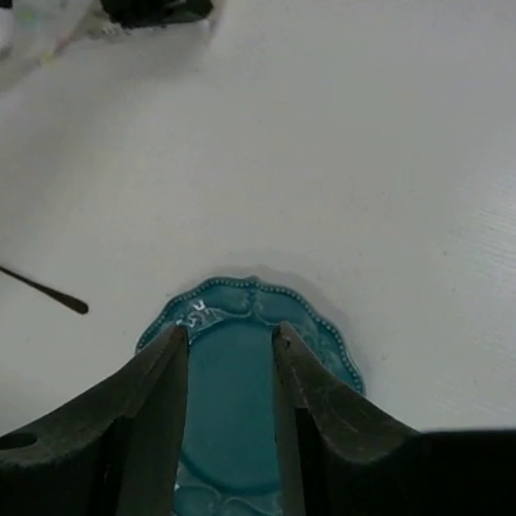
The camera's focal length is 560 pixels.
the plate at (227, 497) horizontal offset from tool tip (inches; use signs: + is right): -0.4
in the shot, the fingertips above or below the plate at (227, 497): above
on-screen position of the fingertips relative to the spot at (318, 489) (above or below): above
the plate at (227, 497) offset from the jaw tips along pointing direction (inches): 2.2
